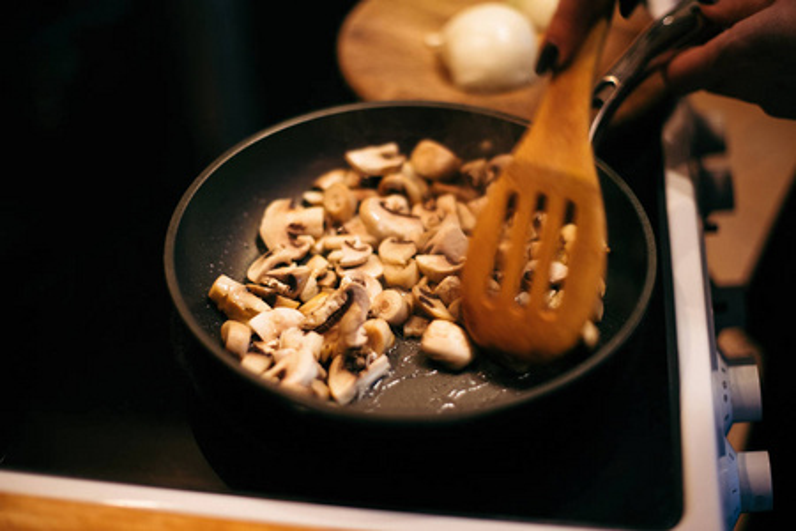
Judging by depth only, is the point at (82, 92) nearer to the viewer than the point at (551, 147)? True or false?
false
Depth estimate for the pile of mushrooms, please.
approximately 57.1 centimeters
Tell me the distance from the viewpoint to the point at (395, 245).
approximately 58.9 centimeters
